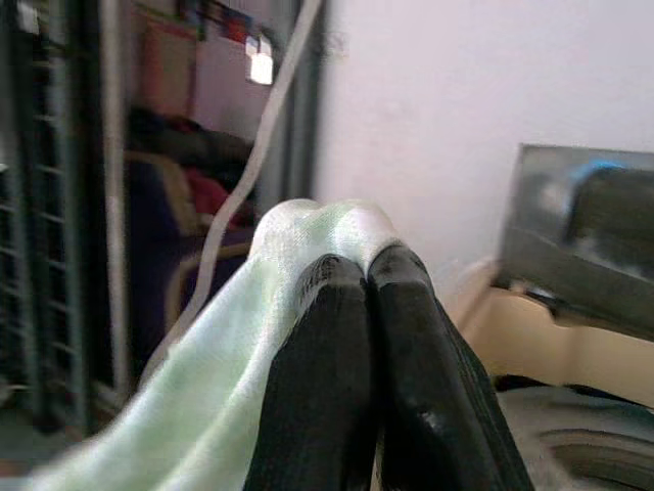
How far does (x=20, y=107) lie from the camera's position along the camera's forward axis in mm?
1010

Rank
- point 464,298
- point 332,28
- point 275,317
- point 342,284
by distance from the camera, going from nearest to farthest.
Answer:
point 342,284, point 275,317, point 464,298, point 332,28

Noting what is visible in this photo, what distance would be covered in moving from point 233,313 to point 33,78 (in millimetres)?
1211

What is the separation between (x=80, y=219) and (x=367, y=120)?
2.696ft

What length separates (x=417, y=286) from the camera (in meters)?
0.07

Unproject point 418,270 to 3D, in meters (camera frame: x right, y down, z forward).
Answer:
(0.018, 0.006, 0.080)

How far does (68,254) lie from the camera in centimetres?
108.5

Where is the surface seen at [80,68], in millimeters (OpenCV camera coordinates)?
(-602, -420, 1008)

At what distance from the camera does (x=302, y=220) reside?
0.10m

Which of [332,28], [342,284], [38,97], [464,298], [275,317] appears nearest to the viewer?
[342,284]

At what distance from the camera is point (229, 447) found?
87mm

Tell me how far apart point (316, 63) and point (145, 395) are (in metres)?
0.70

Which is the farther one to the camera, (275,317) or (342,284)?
(275,317)

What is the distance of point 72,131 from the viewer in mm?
1023

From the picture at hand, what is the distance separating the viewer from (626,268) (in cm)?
42.0

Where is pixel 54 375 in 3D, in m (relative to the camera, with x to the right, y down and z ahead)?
(-0.786, 0.393, 1.193)

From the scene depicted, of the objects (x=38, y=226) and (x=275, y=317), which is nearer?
(x=275, y=317)

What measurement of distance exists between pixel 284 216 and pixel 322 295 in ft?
0.14

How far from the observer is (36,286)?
1.14 m

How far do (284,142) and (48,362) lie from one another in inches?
39.17

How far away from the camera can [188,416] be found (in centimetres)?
9.9

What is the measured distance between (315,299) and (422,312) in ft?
0.06

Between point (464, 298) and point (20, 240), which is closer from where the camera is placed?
point (464, 298)
